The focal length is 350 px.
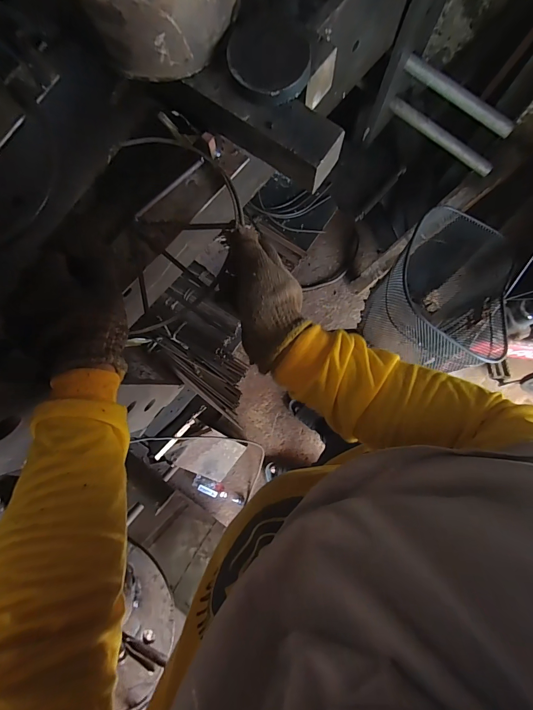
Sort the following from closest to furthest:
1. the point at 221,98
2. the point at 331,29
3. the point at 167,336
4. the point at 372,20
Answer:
1. the point at 221,98
2. the point at 331,29
3. the point at 372,20
4. the point at 167,336

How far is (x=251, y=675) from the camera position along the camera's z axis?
0.183 meters

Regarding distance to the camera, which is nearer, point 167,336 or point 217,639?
point 217,639

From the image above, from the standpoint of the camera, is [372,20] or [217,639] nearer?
[217,639]

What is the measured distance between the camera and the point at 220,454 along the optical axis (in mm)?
1160

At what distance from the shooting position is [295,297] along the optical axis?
0.345m

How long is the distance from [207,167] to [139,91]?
29.4 cm

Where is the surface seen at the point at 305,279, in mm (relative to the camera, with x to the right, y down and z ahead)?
(146, -283, 1320)

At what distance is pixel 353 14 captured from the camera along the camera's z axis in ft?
1.444

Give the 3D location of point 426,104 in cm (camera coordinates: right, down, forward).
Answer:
(45.2, -71.0, 99.7)

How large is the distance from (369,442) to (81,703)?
27.4cm

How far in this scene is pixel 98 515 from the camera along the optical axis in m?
0.284

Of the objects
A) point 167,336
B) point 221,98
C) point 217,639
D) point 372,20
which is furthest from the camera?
point 167,336

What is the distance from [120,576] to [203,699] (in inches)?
5.92

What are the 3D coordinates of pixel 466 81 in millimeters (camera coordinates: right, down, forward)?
(486, -665, 857)

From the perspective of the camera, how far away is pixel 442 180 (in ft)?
3.517

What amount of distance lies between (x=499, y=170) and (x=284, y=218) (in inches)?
20.68

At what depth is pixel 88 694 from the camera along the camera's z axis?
0.220 metres

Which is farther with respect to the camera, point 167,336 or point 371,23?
point 167,336

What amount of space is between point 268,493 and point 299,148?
373 millimetres

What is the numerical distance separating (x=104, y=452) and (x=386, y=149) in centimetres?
116.4

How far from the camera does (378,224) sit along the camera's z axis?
49.58 inches

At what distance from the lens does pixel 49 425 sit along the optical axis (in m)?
0.299
